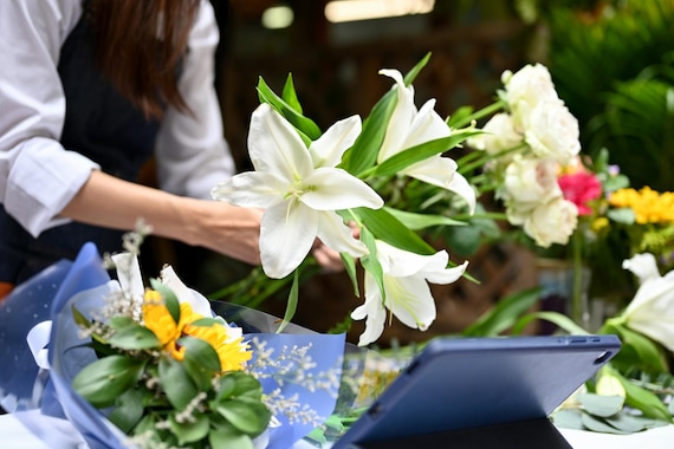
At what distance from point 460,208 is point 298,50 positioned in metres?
2.84

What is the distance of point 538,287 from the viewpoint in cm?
149

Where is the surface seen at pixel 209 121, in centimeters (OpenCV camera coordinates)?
(-19, -15, 136)

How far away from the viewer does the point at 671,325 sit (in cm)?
102

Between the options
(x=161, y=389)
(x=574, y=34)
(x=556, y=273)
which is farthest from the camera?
(x=574, y=34)

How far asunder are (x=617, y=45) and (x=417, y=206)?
1177mm

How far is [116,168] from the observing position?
120 cm

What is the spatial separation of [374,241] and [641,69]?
5.23ft

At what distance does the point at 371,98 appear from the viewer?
366 cm

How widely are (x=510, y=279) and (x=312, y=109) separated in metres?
1.10

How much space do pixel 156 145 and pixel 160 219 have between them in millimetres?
417

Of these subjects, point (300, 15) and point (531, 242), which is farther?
point (300, 15)

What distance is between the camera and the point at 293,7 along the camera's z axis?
4241 millimetres

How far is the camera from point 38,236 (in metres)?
1.09

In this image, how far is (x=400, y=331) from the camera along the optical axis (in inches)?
133

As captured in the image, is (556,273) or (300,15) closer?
(556,273)

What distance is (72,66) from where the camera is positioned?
1.08 meters

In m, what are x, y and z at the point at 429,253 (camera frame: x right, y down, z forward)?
(0.08, 0.02, 0.76)

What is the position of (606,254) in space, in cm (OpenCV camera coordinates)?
(40, 5, 141)

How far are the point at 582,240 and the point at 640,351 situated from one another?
0.29 metres

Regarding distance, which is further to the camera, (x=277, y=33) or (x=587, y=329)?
(x=277, y=33)

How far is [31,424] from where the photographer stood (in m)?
0.62

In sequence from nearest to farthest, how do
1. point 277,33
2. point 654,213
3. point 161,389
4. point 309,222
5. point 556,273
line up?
point 161,389 < point 309,222 < point 654,213 < point 556,273 < point 277,33
